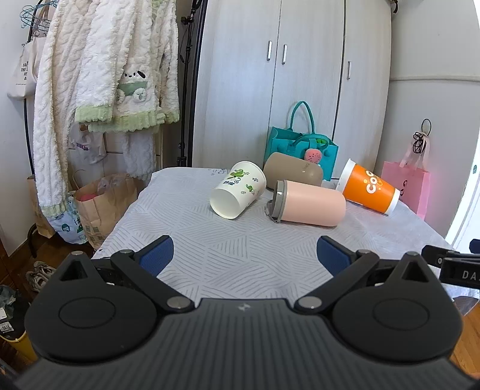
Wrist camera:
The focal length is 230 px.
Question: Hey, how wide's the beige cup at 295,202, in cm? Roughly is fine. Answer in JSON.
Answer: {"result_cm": 6}

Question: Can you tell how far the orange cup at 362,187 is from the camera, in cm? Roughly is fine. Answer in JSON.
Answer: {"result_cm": 41}

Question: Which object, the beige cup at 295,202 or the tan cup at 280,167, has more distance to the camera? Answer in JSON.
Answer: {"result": "tan cup"}

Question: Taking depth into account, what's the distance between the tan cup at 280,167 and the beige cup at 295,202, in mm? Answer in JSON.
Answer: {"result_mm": 117}

